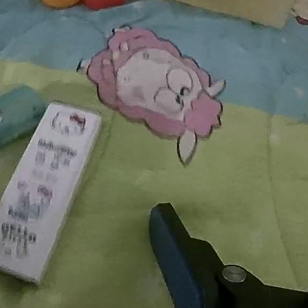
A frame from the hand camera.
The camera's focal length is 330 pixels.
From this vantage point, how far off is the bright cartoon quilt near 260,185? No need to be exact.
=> About 15 cm
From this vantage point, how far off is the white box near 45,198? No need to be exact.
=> About 12 cm
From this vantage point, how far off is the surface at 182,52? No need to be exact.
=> About 19 cm
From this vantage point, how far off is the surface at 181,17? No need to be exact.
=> About 21 cm
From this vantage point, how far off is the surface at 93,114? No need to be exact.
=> About 14 cm
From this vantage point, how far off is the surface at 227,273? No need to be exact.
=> About 8 cm
